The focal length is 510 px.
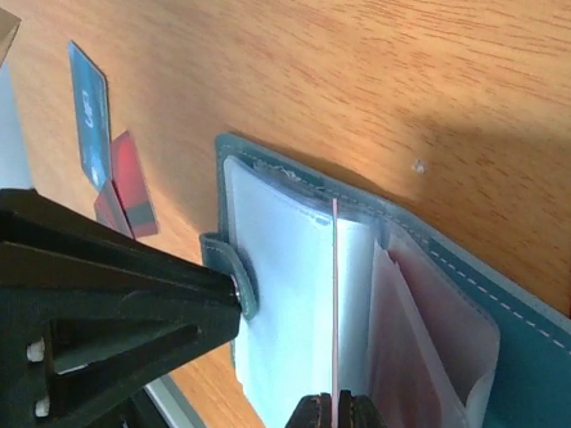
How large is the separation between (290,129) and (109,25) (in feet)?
0.465

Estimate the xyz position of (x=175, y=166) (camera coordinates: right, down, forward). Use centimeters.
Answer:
(-4.7, -2.0, 22.5)

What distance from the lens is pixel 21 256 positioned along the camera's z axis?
140mm

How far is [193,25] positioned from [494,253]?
13.2cm

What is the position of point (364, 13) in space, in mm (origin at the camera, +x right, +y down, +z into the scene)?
(18, -45, 116)

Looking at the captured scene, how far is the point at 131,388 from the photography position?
0.539ft

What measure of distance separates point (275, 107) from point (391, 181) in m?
0.049

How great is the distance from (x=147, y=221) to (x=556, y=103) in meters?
0.225

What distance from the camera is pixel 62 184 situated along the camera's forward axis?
1.375ft

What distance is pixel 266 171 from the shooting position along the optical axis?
158 millimetres

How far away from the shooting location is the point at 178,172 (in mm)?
224

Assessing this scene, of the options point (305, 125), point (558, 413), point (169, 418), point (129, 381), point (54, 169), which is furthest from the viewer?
point (54, 169)

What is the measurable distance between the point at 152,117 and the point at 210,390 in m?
0.139

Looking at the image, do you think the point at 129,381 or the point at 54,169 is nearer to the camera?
the point at 129,381

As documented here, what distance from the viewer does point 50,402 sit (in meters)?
0.152

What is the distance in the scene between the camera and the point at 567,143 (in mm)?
84

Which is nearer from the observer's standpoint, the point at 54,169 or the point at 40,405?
the point at 40,405

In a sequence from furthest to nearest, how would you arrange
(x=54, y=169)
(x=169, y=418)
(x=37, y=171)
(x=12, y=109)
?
(x=12, y=109) → (x=37, y=171) → (x=54, y=169) → (x=169, y=418)

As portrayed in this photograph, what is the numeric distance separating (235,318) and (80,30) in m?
0.195

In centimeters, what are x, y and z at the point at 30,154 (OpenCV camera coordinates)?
(-23.8, -5.5, 50.0)

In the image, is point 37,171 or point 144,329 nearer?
point 144,329

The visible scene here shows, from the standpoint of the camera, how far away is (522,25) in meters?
0.086

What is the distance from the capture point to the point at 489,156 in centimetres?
9.7
